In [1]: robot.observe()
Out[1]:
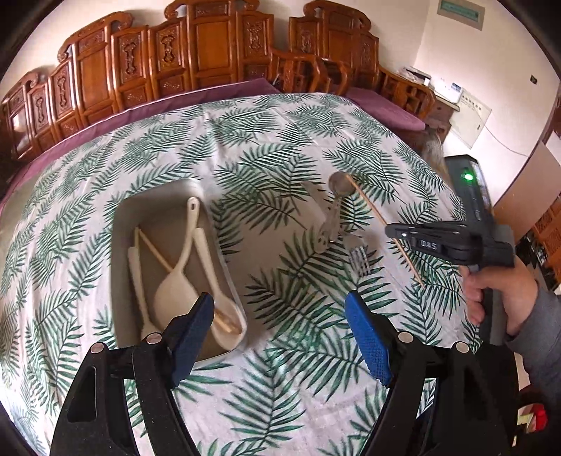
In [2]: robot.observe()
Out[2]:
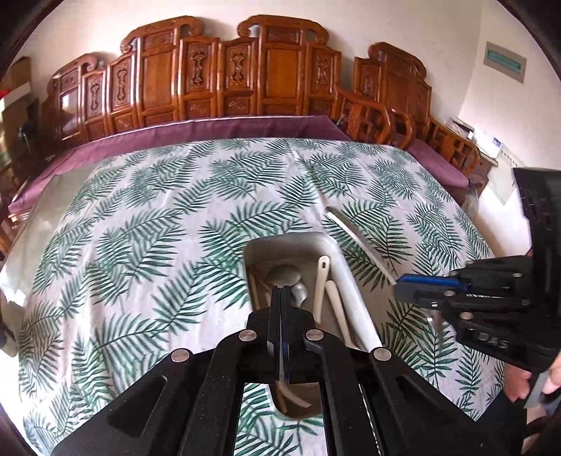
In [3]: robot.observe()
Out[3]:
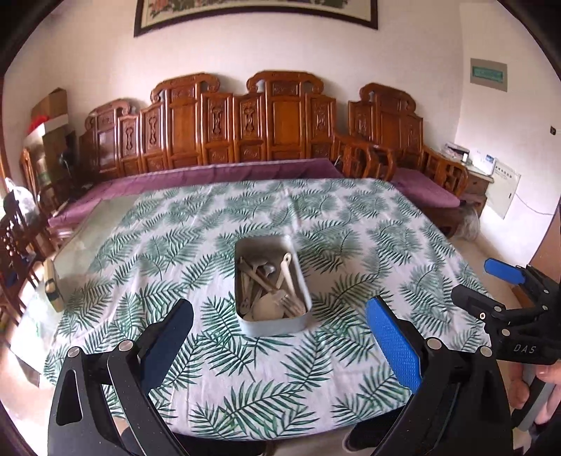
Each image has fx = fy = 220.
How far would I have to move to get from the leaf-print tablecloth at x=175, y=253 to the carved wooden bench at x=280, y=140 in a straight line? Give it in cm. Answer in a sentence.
distance from the leaf-print tablecloth at x=175, y=253 to the carved wooden bench at x=280, y=140 is roughly 113.8 cm
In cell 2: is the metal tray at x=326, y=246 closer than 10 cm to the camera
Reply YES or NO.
NO
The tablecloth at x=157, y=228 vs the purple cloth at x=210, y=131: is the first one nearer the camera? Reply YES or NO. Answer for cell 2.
YES
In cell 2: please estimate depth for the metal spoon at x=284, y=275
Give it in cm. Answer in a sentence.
As far as I can tell, the metal spoon at x=284, y=275 is 29.2 cm from the camera.
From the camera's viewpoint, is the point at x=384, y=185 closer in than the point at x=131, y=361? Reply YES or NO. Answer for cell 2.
NO
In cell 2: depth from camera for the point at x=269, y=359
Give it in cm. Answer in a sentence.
Along the camera's viewing axis, the point at x=269, y=359 is 7.4 cm out.
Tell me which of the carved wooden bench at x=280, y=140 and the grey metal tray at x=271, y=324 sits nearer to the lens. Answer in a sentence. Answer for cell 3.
Checking the carved wooden bench at x=280, y=140 against the grey metal tray at x=271, y=324, the one with less depth is the grey metal tray.
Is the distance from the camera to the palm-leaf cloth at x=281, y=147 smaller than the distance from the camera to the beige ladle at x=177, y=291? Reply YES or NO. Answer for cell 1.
NO
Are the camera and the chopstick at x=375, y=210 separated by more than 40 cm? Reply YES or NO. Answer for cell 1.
NO
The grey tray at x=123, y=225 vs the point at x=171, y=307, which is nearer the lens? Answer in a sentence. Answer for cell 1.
Of the grey tray at x=123, y=225 and the point at x=171, y=307, the lower depth value goes to the point at x=171, y=307.
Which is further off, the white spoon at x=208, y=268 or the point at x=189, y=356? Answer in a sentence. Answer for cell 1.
Of the white spoon at x=208, y=268 and the point at x=189, y=356, the camera is farther from the white spoon at x=208, y=268.
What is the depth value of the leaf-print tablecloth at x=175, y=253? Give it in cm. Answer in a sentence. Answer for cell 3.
In camera coordinates, the leaf-print tablecloth at x=175, y=253 has a depth of 49.7 cm.
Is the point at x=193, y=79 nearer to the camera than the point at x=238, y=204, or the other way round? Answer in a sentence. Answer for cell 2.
Between the point at x=238, y=204 and the point at x=193, y=79, the lens is nearest to the point at x=238, y=204.
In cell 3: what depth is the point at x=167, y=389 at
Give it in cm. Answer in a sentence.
The estimated depth of the point at x=167, y=389 from the camera is 24.3 cm.
